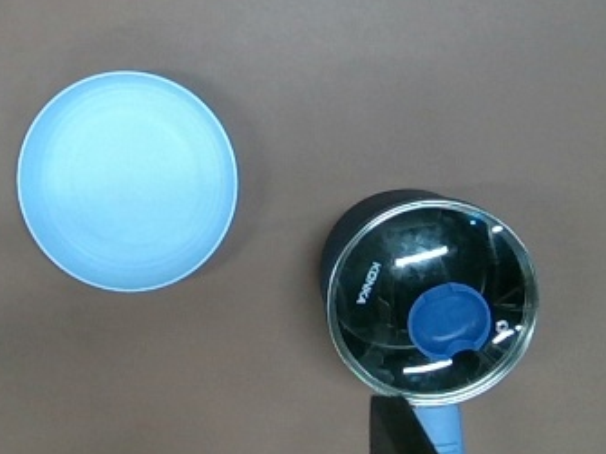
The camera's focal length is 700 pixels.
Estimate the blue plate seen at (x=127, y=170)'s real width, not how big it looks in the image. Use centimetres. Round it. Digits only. 20
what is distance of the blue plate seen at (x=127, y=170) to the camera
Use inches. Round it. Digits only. 25
